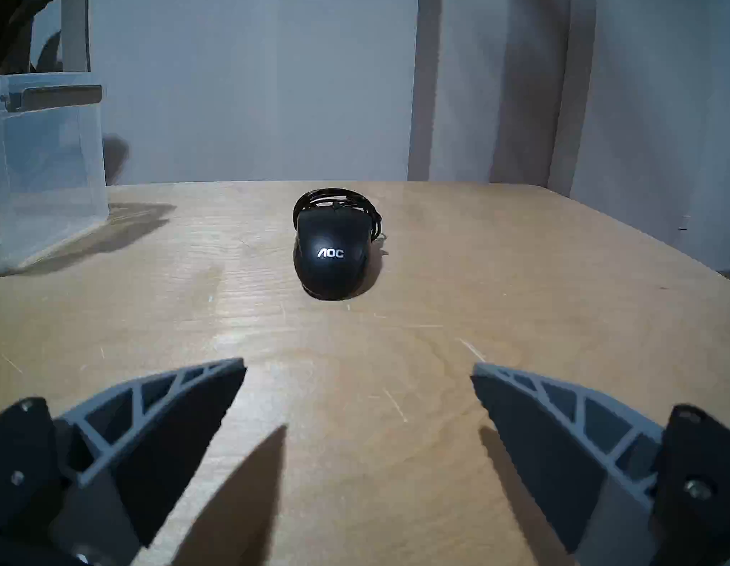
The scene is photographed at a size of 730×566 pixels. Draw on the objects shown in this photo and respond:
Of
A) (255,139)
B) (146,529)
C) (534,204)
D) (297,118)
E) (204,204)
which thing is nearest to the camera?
(146,529)

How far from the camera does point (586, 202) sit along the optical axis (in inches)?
61.68

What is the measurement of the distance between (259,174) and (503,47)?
121.1 cm

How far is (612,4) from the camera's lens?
1.167 m

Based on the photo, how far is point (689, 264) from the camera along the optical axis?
1.010ft

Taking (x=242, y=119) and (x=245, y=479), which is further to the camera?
(x=242, y=119)

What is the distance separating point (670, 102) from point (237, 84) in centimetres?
202.6

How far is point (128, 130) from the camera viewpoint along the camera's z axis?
128.0 cm

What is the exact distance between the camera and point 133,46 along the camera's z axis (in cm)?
114.2

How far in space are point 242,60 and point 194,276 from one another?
1.361 metres

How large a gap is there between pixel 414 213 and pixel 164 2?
1458 millimetres

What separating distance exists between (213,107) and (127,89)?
14.26 inches

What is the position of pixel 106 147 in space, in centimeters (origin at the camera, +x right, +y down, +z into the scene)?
(-108.9, -56.2, 129.3)

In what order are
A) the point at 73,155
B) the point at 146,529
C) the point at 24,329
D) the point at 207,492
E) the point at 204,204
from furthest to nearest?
1. the point at 204,204
2. the point at 73,155
3. the point at 24,329
4. the point at 207,492
5. the point at 146,529

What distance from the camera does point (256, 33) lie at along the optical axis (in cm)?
120.9

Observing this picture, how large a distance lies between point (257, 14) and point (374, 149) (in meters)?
0.700

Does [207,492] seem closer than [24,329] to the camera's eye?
Yes

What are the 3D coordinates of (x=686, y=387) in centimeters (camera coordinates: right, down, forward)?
(17.3, 5.7, 16.0)

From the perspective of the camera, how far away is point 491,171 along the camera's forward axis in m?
1.630

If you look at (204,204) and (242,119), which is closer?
(204,204)

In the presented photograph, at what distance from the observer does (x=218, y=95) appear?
1.288 meters

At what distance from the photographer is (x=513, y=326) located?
213 millimetres

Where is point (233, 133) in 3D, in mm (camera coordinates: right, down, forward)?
(-543, -616, 1360)
